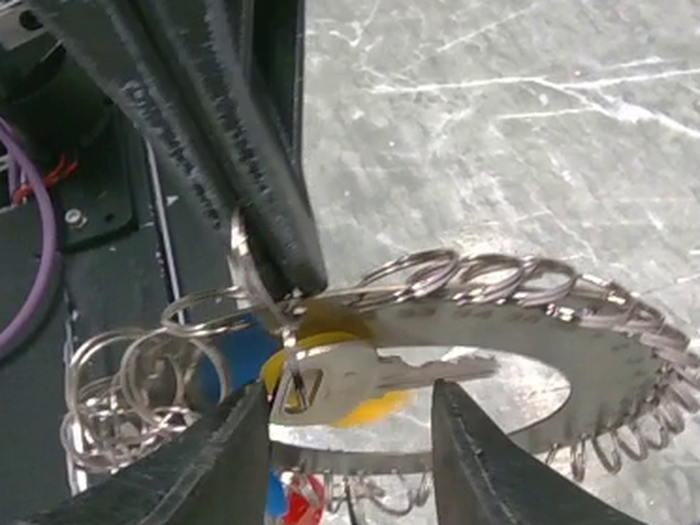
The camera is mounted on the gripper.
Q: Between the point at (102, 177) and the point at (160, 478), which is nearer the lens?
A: the point at (160, 478)
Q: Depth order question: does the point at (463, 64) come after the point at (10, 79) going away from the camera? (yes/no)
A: yes
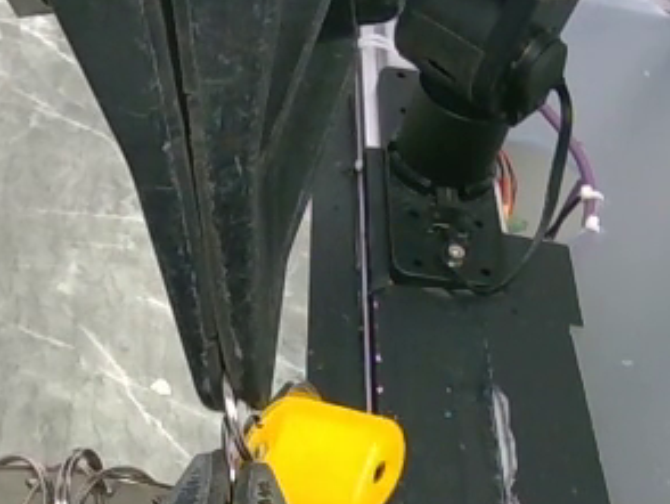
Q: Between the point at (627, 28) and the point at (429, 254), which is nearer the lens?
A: the point at (429, 254)
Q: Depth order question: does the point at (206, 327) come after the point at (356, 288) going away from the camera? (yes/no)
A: no
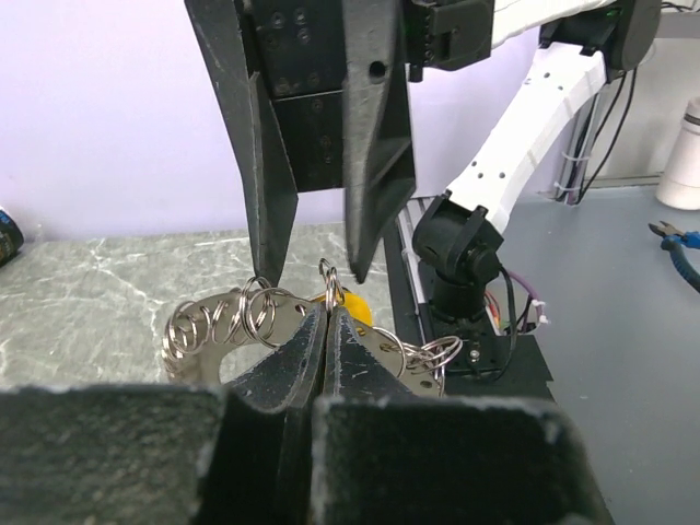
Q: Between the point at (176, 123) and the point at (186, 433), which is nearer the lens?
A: the point at (186, 433)
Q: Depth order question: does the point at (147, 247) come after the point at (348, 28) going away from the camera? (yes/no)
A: yes
